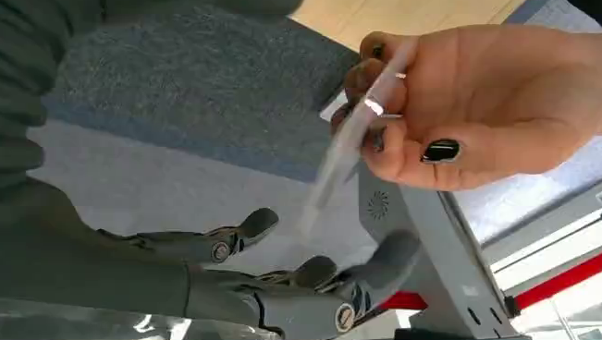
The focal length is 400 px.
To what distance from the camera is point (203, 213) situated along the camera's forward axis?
214.4 cm

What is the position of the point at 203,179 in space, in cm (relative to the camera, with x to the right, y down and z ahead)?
(-45.7, 4.7, 191.1)

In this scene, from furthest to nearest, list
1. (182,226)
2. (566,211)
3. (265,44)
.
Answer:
(566,211) > (182,226) > (265,44)

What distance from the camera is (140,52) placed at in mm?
1311

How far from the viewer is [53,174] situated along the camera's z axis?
1.690 meters

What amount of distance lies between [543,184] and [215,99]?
91.34 inches

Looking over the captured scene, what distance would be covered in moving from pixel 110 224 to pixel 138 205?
213 mm

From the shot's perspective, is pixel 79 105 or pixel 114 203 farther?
pixel 114 203

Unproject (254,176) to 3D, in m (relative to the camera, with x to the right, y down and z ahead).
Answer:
(-0.223, 0.030, 1.959)

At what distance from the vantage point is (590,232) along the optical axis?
10.203 ft

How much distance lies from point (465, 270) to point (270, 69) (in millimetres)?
938

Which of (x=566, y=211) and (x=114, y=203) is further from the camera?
(x=566, y=211)

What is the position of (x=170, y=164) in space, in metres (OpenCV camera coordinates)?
(-0.570, -0.022, 1.777)

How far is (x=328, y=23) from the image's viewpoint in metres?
0.442

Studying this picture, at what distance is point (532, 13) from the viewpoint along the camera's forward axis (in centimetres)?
142.6

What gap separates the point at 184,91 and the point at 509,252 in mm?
2995

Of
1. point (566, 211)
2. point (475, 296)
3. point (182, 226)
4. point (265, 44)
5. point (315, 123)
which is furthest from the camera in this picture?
point (566, 211)

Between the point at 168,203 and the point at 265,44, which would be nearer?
the point at 265,44

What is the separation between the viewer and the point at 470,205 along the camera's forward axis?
2.718 meters

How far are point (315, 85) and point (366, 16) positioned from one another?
1126 millimetres

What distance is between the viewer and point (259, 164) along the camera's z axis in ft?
6.214

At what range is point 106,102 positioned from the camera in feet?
4.735

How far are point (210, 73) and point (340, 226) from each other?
1467mm
